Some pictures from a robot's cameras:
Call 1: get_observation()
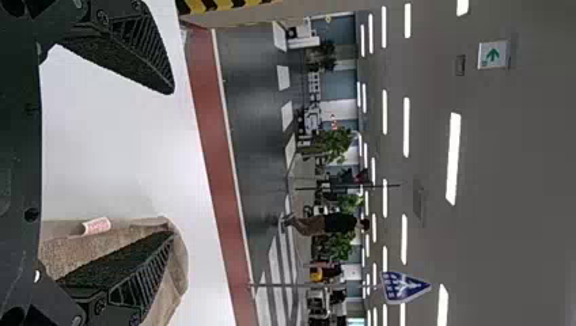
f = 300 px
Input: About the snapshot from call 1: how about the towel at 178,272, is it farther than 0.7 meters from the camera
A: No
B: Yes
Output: A
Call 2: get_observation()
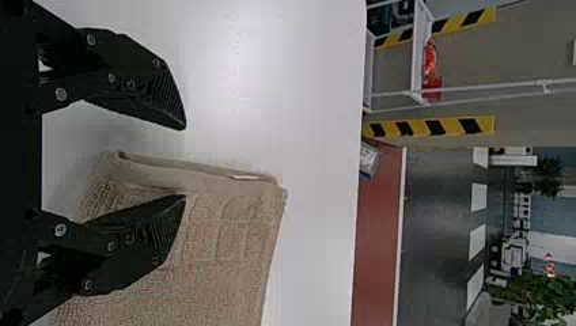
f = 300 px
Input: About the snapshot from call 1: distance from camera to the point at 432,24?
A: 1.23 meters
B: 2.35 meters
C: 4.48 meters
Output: C
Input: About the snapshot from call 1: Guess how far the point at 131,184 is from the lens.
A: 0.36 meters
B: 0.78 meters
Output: A
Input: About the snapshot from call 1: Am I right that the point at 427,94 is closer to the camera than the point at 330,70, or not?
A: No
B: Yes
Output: B
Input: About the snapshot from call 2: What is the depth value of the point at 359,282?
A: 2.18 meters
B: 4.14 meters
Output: A
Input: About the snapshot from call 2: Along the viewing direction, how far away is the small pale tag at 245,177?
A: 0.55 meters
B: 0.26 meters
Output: B
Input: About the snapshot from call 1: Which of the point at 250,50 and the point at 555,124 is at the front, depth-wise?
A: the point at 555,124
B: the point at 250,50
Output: A
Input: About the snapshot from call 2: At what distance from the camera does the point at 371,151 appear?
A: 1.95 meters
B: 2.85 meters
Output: A
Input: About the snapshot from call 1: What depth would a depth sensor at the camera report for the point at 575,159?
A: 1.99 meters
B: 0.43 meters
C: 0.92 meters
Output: A
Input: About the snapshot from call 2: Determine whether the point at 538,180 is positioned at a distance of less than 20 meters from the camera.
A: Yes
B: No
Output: A
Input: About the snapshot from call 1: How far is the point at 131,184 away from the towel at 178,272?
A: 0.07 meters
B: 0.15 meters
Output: B
